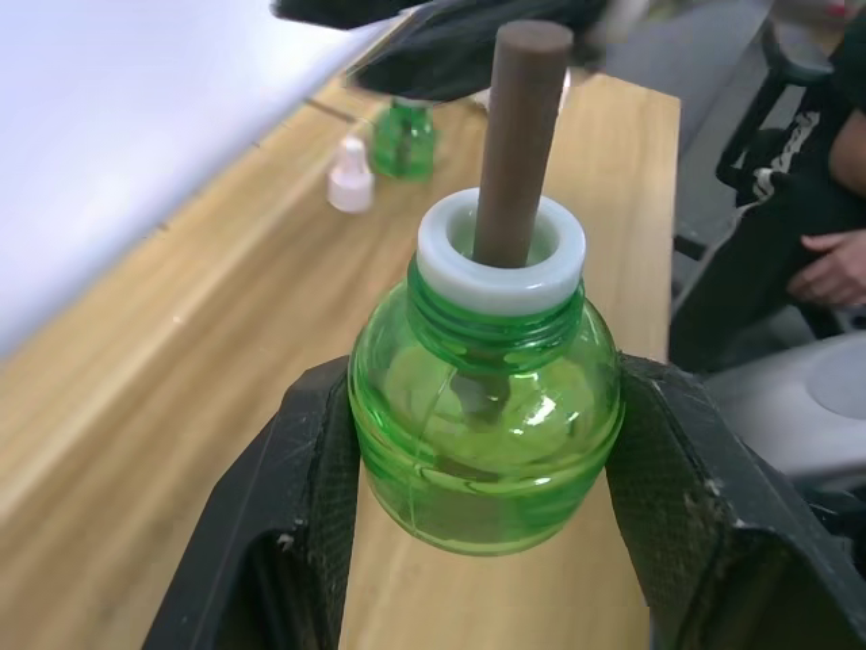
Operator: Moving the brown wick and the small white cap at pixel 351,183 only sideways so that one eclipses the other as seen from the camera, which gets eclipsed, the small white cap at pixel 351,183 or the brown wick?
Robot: the small white cap
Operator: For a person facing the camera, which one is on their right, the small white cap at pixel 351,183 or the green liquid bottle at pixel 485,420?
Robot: the small white cap
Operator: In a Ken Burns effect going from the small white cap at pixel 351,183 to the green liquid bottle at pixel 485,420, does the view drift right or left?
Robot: right
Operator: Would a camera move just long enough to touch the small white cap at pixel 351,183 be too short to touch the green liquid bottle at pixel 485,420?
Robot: no
